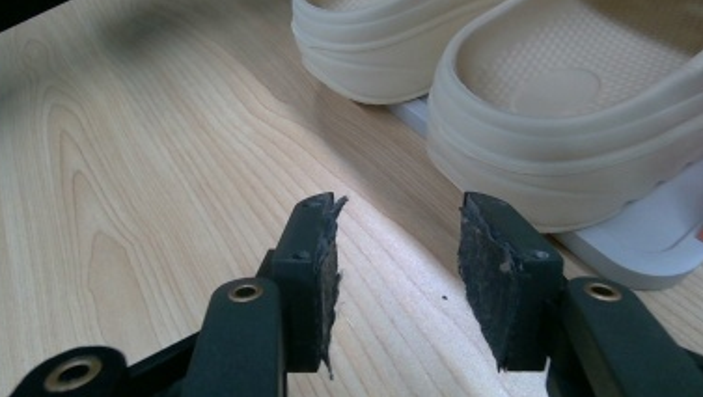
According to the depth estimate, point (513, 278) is 7.5 centimetres from the camera.
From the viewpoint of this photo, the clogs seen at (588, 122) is 11.9 centimetres away.
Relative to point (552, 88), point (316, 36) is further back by 3.2 centimetres.
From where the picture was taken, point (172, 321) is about 18.2 centimetres away.
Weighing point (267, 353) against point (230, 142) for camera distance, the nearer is point (267, 353).
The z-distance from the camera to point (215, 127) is 25.5 centimetres.
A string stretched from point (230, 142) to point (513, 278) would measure 20.3 centimetres.
